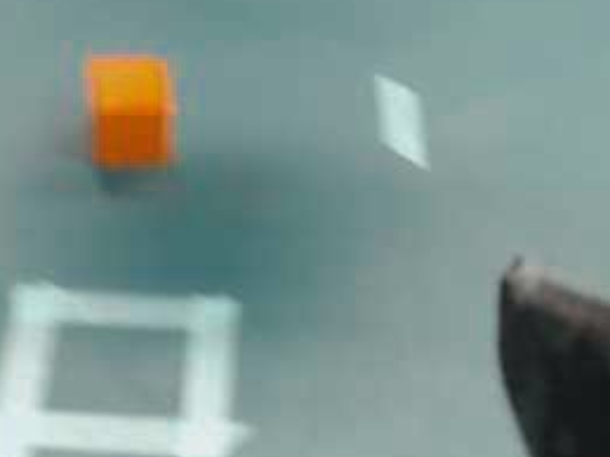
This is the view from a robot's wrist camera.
closer one? the spot at (241, 76) / the spot at (260, 378)
Reply in plain English.
Answer: The spot at (260, 378) is closest.
Tell me how far into the scene the spot at (187, 243) sits, measured from the camera. Use m. Reply in plain English.
Answer: Around 0.467 m.
So how far is the spot at (526, 95) from the spot at (545, 64), in m? Reply in plain English.
Answer: 0.019 m
What's the depth of the spot at (458, 236) in this frame, in m? Reply in plain English.
Answer: It's 0.478 m away.
